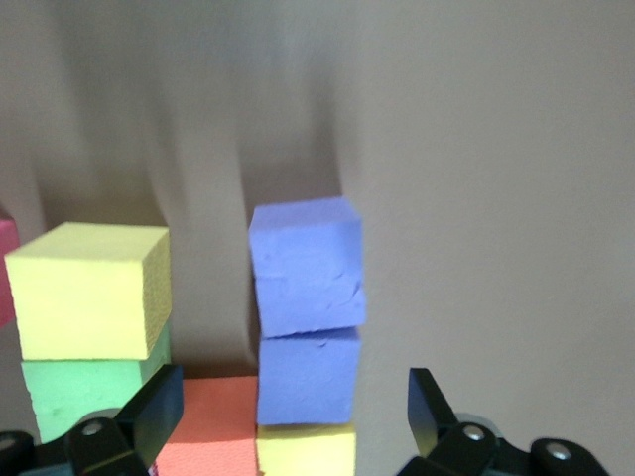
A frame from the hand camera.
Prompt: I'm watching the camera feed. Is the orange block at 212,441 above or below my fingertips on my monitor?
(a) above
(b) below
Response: (b) below

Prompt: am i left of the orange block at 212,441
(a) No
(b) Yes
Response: (a) No

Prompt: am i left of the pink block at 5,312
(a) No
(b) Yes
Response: (a) No

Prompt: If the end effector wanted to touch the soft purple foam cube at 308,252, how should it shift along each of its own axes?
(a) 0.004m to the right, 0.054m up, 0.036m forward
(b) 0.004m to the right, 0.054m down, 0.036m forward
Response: (a) 0.004m to the right, 0.054m up, 0.036m forward

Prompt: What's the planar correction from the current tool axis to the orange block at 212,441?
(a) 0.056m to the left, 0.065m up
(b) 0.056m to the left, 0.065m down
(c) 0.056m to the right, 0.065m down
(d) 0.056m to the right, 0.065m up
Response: (b) 0.056m to the left, 0.065m down

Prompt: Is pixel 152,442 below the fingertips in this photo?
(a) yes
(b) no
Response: (a) yes

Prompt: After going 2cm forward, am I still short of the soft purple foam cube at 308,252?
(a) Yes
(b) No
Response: (a) Yes

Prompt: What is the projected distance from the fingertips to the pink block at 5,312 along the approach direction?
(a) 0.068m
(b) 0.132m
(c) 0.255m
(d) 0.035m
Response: (a) 0.068m

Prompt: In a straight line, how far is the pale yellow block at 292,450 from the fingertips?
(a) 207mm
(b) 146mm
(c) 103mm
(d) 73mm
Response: (c) 103mm

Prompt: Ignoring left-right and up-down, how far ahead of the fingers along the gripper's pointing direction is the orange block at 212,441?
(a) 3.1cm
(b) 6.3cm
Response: (b) 6.3cm

